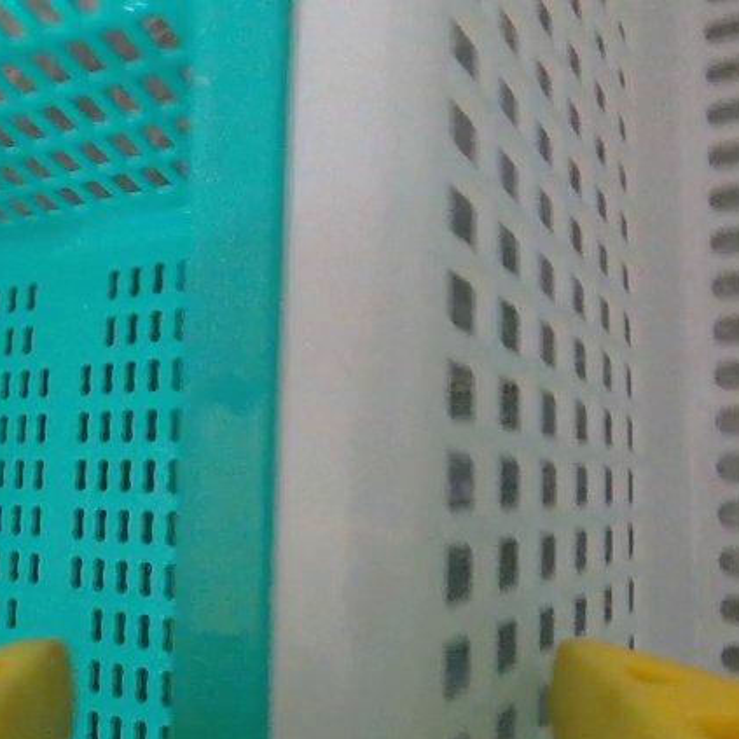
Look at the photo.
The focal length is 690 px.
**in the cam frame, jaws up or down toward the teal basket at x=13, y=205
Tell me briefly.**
Looks like up.

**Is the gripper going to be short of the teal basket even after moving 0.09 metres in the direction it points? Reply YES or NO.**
YES

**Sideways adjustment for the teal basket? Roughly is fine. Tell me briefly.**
About 0.09 metres left.

